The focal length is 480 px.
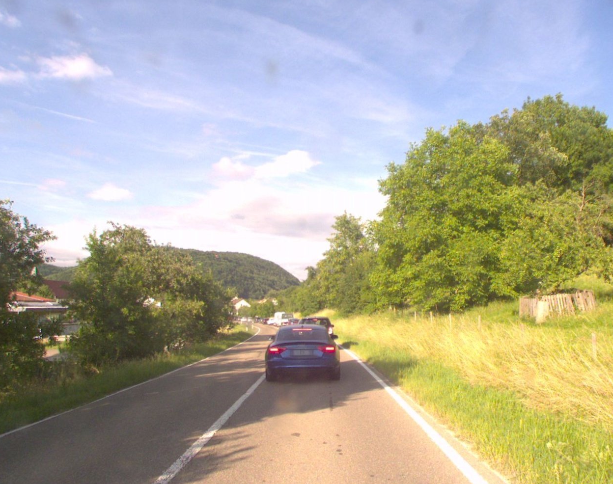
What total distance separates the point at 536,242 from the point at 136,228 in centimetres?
2439

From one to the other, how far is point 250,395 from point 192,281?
851 inches

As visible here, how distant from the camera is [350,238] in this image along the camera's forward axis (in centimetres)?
6253

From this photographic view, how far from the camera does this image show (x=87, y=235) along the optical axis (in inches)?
715

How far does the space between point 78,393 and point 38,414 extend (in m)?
1.64

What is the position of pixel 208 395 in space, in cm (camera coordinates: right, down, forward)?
(-196, 302, 924)

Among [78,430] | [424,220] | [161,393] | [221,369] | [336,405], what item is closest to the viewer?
[78,430]

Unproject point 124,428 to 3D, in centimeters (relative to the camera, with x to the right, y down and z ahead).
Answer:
(-255, 258, 648)

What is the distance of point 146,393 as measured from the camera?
9.77 m

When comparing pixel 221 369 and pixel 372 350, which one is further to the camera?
pixel 372 350

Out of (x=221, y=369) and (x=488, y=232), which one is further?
(x=488, y=232)

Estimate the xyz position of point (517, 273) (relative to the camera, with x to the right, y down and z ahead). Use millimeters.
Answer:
(9783, 1424, 21658)

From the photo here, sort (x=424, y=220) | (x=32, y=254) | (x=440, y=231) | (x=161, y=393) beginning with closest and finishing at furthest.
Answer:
(x=161, y=393), (x=32, y=254), (x=440, y=231), (x=424, y=220)

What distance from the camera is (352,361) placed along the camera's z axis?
53.1 feet

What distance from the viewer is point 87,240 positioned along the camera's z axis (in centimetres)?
1804

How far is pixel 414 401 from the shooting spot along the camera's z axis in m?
8.24

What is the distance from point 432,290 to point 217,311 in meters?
17.1

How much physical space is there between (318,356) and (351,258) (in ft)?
168

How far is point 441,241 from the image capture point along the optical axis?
27.1m

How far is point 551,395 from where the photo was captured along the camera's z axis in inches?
260

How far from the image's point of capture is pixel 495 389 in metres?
8.13

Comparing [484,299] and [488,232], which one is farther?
[488,232]

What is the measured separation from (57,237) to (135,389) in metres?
3.94
